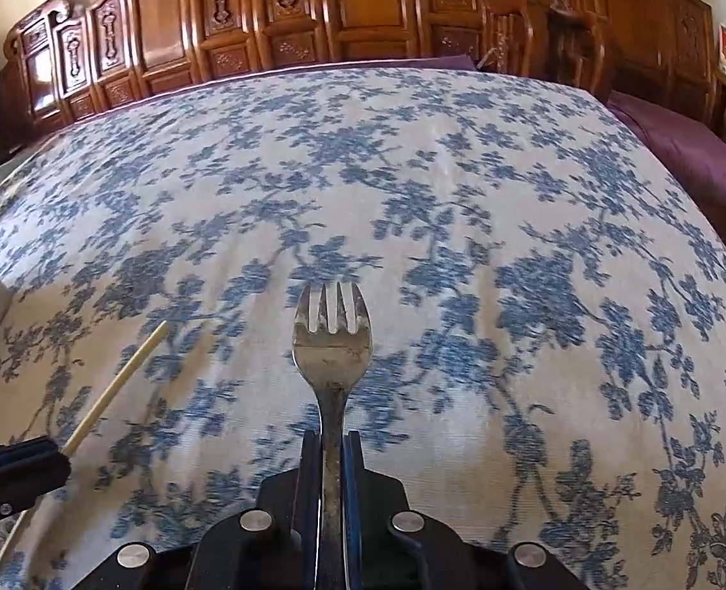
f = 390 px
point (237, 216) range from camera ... 25 cm
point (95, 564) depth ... 10 cm
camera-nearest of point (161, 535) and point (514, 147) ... Point (161, 535)
